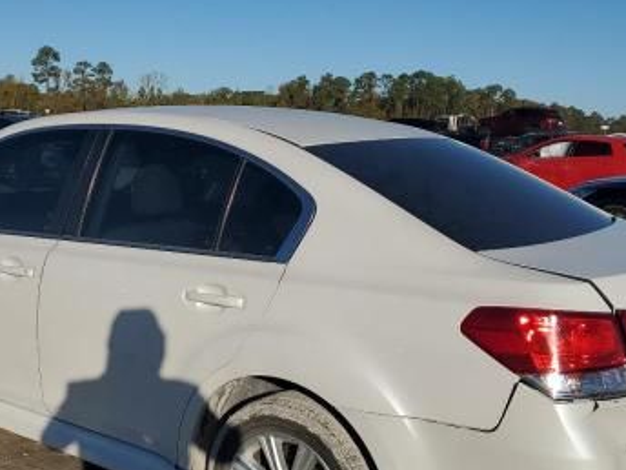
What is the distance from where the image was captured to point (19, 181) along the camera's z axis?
4070 mm

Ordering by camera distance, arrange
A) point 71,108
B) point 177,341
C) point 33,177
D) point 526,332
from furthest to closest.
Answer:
point 71,108, point 33,177, point 177,341, point 526,332

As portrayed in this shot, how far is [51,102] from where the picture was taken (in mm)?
61656

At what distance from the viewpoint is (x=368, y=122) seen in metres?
4.09

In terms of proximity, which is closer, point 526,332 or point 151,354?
point 526,332

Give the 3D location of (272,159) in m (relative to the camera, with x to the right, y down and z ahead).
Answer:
(-0.15, -0.28, 3.32)

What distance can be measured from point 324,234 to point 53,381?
1.41 m

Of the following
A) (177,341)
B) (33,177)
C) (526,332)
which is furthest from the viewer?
(33,177)

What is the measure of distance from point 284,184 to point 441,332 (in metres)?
0.85

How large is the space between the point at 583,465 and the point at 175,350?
1.45m

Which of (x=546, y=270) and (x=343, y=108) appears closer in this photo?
(x=546, y=270)

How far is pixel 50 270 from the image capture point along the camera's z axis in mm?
3680

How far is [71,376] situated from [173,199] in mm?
851

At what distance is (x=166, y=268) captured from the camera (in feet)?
11.0

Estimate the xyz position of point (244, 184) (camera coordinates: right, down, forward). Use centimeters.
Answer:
(-26, -19, 335)

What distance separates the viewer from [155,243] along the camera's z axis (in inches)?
137

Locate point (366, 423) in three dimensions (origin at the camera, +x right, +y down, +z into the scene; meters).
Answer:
(0.17, 0.60, 2.82)

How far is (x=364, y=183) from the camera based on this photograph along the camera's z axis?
3.20 meters

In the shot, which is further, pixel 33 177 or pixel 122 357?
pixel 33 177

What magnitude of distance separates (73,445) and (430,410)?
5.37 feet

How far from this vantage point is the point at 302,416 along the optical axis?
117 inches

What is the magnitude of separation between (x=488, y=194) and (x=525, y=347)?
100 centimetres

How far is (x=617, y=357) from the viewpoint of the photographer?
8.86 ft
